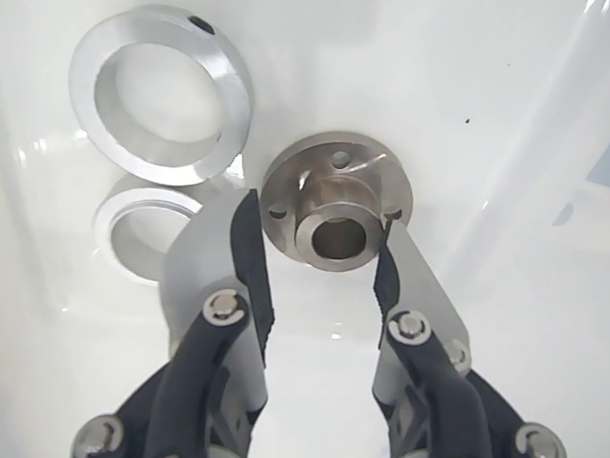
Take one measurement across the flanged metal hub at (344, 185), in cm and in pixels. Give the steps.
Actual size ≈ 5.2 cm
Endpoints: (284, 253), (382, 144)
Size in the image = √((382 - 284)² + (253 - 144)²) = 147 px
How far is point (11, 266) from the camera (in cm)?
15.8
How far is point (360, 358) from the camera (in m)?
0.203
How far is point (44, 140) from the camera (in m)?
0.127
